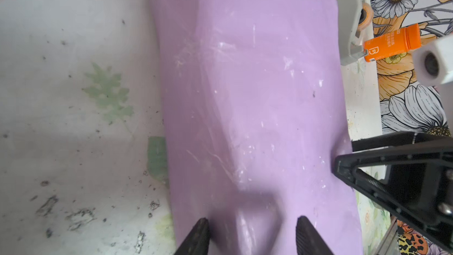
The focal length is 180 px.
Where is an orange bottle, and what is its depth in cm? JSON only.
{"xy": [392, 44], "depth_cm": 43.5}
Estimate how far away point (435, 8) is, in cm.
52.6
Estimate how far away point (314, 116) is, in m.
0.128
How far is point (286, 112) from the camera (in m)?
0.108
